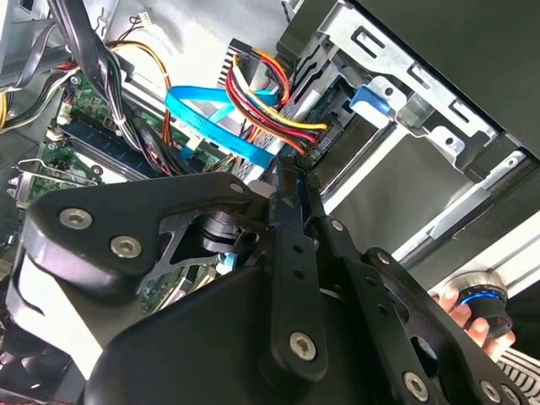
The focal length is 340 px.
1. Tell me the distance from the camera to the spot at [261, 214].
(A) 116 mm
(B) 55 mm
(A)
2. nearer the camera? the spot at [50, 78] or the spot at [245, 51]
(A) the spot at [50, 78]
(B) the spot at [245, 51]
(B)
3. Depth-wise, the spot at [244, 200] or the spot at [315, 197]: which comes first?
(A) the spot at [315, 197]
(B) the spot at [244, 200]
(B)
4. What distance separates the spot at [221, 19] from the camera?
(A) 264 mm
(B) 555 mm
(A)
